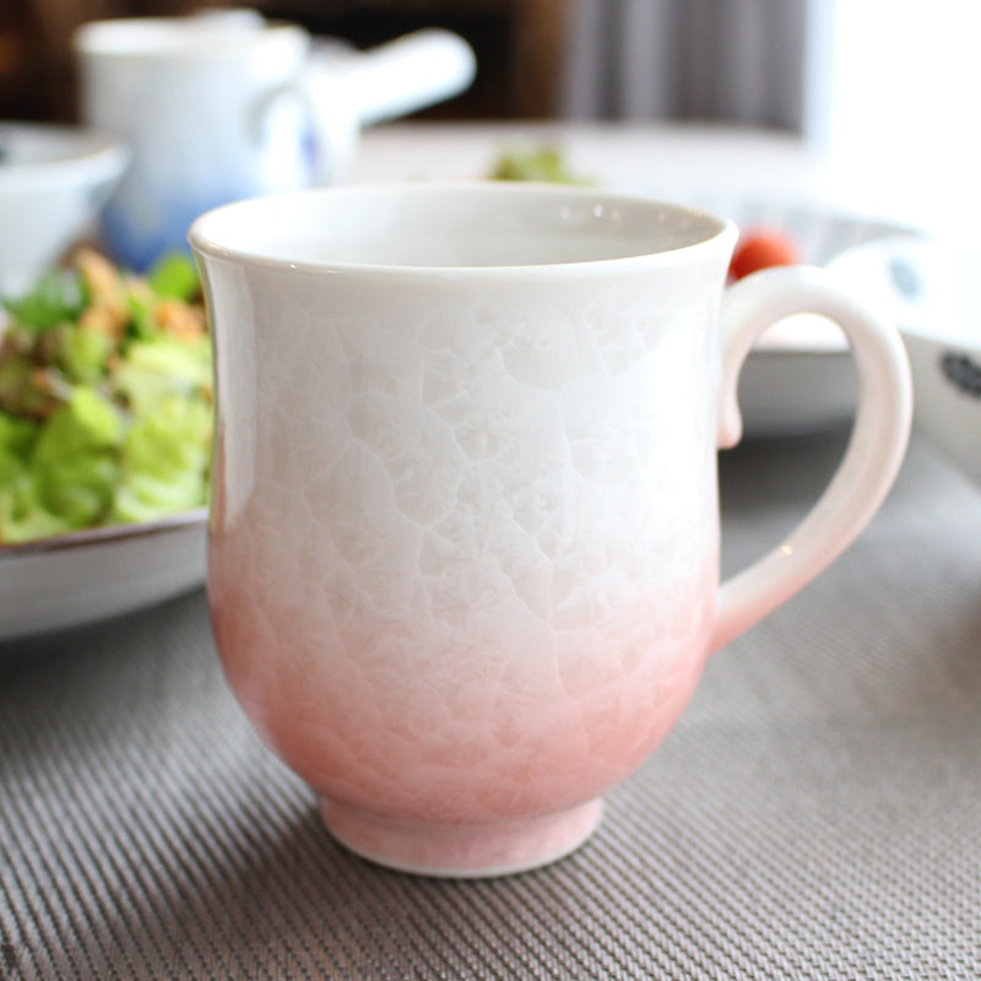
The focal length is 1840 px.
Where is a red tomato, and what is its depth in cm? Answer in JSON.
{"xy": [762, 251], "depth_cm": 53.0}
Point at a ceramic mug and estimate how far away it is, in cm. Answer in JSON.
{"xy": [489, 496], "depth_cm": 27.4}
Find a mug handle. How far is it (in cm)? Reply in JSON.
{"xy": [861, 450], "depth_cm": 30.6}
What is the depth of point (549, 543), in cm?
27.7
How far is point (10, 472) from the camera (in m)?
0.386
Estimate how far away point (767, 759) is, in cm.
33.5
